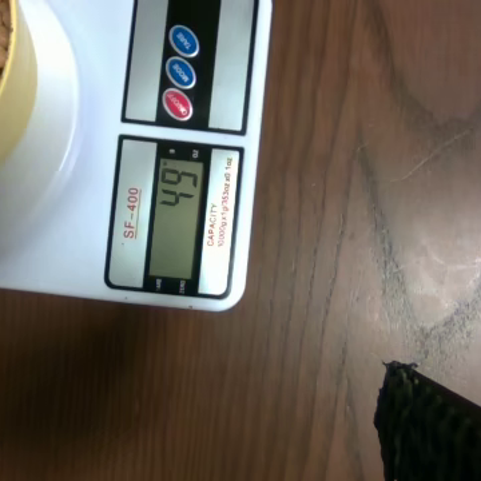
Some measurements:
| in-plane offset from the gripper's centerline to the display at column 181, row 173 | Right 0.1 centimeters and up 1.3 centimeters |
| fingertips to the scale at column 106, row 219 along approach axis | 10.8 centimeters |
| the scale side-to-side offset from the gripper axis | Left 3.2 centimeters |
